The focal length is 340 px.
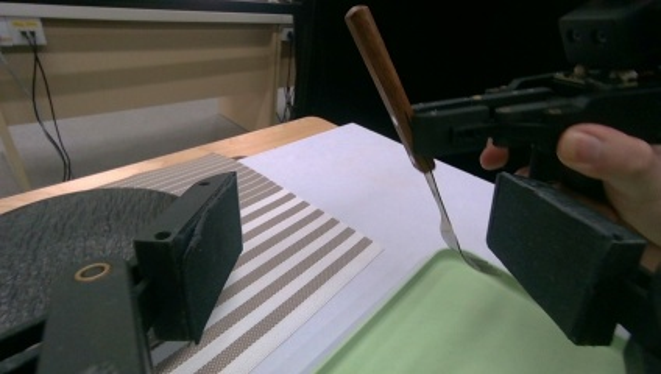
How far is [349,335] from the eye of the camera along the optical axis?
25.1cm

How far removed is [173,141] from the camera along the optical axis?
1.974m

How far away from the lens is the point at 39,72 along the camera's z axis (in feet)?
3.780

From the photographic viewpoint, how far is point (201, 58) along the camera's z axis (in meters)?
1.593

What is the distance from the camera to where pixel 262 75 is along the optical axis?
6.222 feet

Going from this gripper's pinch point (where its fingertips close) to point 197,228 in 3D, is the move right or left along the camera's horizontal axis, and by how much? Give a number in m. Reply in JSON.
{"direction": "left", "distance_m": 0.039}

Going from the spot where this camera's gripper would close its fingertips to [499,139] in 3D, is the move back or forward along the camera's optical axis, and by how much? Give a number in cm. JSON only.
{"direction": "forward", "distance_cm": 6.5}

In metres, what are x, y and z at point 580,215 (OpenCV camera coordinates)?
(0.053, 0.006, 0.071)

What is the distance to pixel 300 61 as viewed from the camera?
1.535 metres

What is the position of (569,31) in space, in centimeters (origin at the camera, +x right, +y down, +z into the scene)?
(14.2, -9.2, 19.9)

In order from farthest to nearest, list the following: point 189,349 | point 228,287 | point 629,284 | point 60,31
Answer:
point 60,31 > point 228,287 > point 189,349 > point 629,284

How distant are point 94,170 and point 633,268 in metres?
1.980

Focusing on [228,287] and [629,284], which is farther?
[228,287]

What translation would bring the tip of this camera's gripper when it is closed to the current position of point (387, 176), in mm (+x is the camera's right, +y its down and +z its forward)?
(74, -17, 387)

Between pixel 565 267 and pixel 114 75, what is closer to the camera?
pixel 565 267

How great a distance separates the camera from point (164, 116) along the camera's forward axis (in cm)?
226.8

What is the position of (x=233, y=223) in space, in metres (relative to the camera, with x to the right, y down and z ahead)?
(-0.027, 0.010, 0.094)

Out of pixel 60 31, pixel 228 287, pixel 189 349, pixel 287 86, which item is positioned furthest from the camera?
pixel 287 86

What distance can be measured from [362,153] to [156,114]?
2150 mm

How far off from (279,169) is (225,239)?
15.43 inches

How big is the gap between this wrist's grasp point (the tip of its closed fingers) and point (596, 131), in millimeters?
123

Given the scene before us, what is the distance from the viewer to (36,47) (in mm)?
1131

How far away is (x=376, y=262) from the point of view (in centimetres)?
34.3

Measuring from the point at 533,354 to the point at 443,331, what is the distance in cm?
7.4

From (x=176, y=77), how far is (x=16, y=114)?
594mm

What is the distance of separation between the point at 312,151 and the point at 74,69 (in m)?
1.211

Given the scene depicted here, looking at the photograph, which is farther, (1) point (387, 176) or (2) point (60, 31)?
(2) point (60, 31)
